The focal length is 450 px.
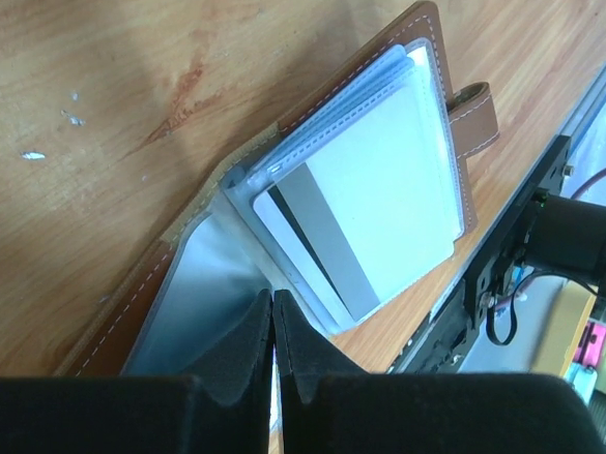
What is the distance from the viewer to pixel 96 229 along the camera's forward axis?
0.324ft

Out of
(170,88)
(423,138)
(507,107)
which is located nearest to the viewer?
(170,88)

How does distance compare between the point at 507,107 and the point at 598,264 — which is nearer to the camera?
the point at 507,107

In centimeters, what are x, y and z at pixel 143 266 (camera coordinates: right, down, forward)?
(-4.0, 1.0, 11.0)

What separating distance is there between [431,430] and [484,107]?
0.149 meters

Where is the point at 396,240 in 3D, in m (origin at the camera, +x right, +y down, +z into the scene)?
(0.033, 0.005, 0.164)

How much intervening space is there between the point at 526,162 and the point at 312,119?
0.301 meters

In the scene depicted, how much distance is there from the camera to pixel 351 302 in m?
0.169

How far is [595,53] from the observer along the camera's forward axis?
1.428 ft

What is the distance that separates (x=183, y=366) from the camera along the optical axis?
127mm

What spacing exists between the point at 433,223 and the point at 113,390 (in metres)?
0.152

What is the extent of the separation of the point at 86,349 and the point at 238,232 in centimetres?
5.1

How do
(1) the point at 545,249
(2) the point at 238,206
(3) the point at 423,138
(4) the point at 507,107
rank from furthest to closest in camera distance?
1. (1) the point at 545,249
2. (4) the point at 507,107
3. (3) the point at 423,138
4. (2) the point at 238,206

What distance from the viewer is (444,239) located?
0.589 feet

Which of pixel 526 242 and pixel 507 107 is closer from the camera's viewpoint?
pixel 507 107

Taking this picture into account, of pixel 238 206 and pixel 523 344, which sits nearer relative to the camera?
pixel 238 206

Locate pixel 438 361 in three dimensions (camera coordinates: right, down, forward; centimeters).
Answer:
(10.0, 10.0, 33.5)

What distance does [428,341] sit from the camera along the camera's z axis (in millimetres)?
311

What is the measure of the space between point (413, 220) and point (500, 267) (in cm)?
23.0

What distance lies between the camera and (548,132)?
39.2cm

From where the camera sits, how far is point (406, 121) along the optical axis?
5.40 inches

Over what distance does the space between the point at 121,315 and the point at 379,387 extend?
0.296 ft

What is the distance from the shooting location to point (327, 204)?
0.451 ft
